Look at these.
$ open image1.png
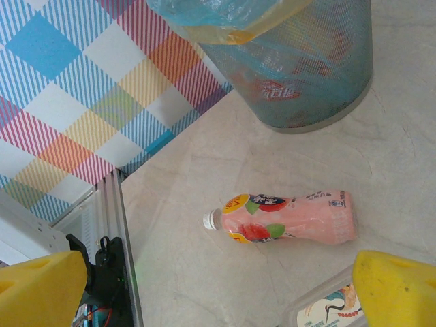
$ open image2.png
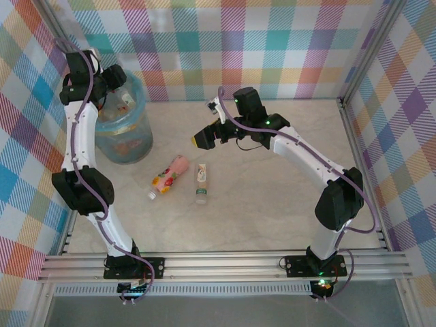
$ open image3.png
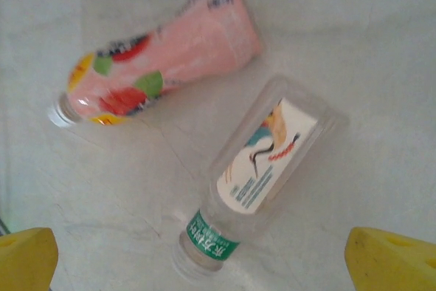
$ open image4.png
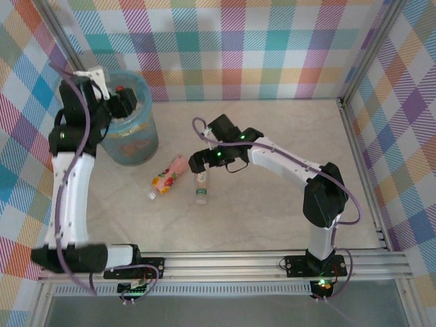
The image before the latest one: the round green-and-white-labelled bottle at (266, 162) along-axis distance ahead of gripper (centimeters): 8.8
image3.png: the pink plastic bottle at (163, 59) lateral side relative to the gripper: left
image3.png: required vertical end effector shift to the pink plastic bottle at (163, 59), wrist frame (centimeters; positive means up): +2.6
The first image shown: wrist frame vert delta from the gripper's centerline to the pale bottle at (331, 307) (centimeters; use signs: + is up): -16.7
